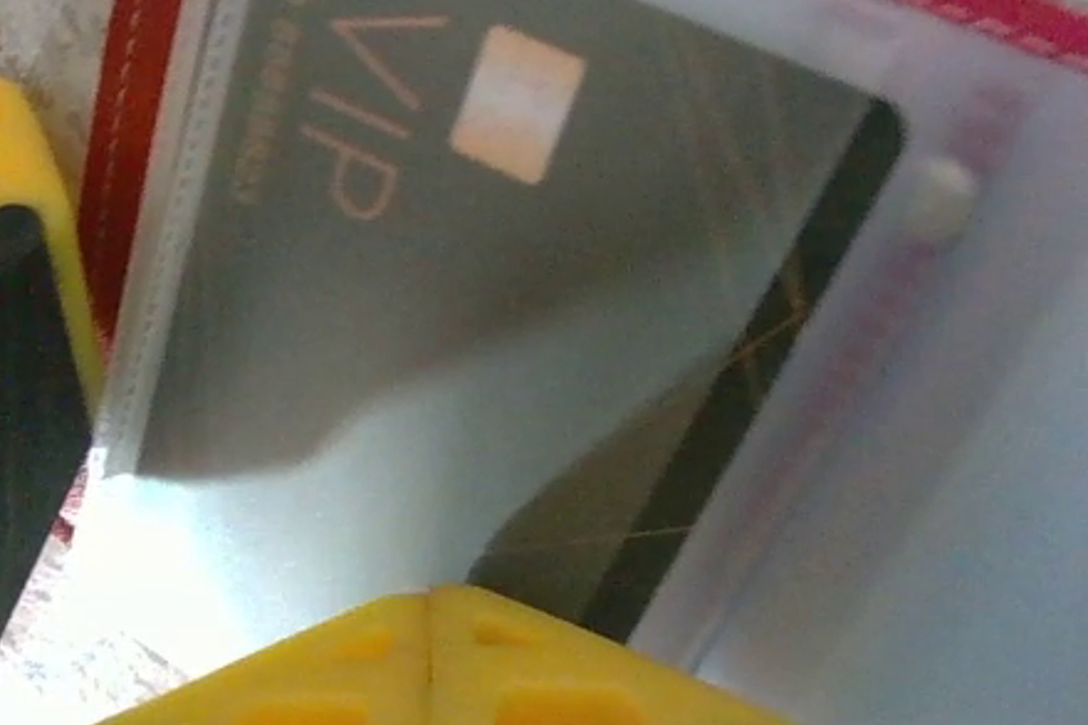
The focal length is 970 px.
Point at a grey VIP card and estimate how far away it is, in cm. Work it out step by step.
Position in the image: (473, 142)
Edges: (210, 168), (748, 322)
Apparent span = sqrt((748 - 210)**2 + (322 - 168)**2) = 560 px
Real span ~ 5.2 cm
Depth = focal length * real span / apparent span = 970 * 5.2 / 560 = 9.0 cm
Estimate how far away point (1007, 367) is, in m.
0.08
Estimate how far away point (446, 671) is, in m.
0.07
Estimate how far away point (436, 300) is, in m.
0.09
